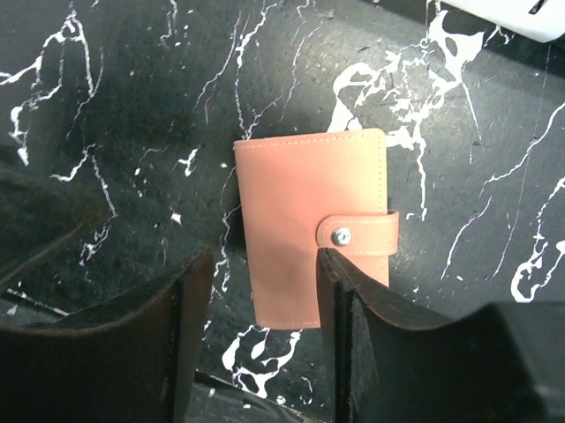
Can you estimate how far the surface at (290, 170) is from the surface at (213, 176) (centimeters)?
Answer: 4.8
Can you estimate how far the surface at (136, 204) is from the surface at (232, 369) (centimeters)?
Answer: 12.5
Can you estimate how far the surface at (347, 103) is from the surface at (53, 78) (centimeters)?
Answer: 15.9
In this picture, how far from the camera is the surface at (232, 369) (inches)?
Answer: 9.1
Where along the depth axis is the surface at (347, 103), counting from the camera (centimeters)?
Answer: 17.9
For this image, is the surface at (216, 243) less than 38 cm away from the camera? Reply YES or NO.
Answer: YES.
